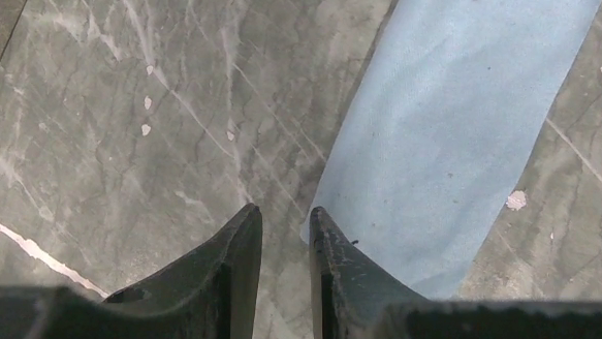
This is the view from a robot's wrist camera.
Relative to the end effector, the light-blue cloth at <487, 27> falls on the right.
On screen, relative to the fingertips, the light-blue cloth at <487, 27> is higher.
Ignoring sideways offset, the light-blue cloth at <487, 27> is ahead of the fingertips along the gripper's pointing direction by 6.0 cm.
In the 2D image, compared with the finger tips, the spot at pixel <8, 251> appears lower.
